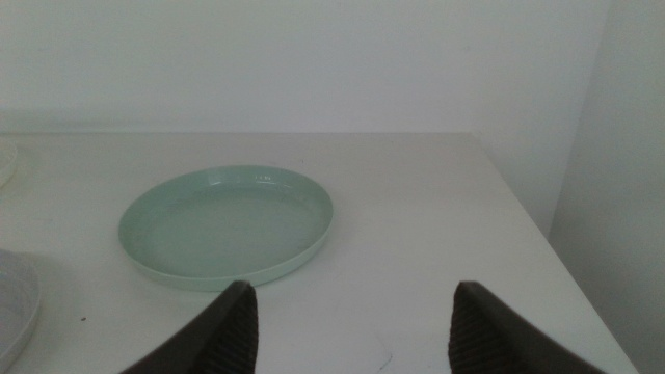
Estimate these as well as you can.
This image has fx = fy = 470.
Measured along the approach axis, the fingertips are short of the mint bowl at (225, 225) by 304 mm.
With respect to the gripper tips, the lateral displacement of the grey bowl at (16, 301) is 244 mm to the left.
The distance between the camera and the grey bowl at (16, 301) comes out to 352 mm.
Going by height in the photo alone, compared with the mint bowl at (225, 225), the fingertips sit lower.
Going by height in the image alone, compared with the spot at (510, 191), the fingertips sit lower.
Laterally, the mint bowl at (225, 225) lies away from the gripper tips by 109 mm to the left.
